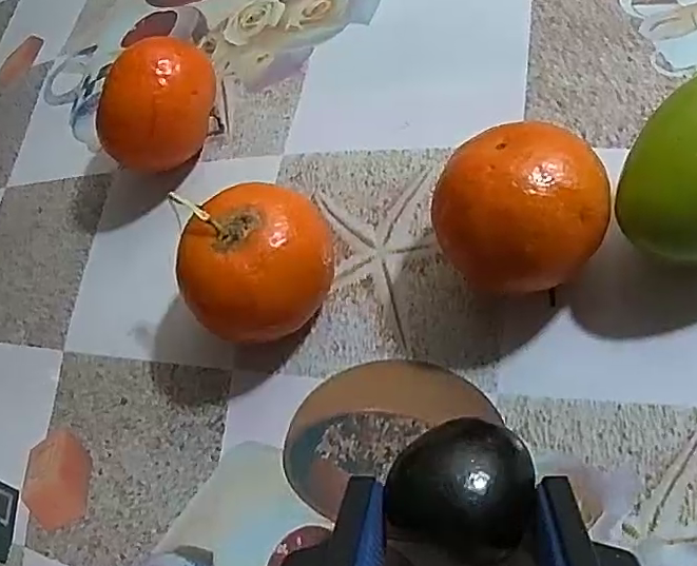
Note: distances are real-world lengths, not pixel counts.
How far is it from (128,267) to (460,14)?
124 mm

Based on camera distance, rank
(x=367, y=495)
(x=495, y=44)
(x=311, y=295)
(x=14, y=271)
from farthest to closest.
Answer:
(x=14, y=271) > (x=495, y=44) > (x=311, y=295) > (x=367, y=495)

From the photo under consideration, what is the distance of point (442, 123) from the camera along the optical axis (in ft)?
0.55

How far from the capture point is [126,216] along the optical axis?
7.87 inches

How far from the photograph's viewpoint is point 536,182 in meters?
0.12

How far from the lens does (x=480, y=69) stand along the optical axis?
16.8 cm

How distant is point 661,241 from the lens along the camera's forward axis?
11.4 centimetres

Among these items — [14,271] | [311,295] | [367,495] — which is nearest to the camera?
[367,495]

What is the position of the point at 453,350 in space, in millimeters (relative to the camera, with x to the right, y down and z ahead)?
(24, 15, 143)

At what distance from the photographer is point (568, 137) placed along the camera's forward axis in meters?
0.12

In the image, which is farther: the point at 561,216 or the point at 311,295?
the point at 311,295

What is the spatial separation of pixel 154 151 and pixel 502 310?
10.7 centimetres

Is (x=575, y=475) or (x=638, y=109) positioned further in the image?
(x=638, y=109)

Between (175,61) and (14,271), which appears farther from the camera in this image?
(14,271)

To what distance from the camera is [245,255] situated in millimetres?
137

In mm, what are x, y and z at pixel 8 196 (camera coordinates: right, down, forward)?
(-138, -36, 234)

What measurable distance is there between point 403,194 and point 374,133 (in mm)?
22

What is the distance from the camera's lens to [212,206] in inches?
5.69

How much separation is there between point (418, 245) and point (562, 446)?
0.195 ft

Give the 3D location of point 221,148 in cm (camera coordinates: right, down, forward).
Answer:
(-3.9, -4.1, 19.3)

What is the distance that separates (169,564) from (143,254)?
90mm

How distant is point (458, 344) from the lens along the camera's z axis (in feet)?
0.47

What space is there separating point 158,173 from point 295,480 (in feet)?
0.36
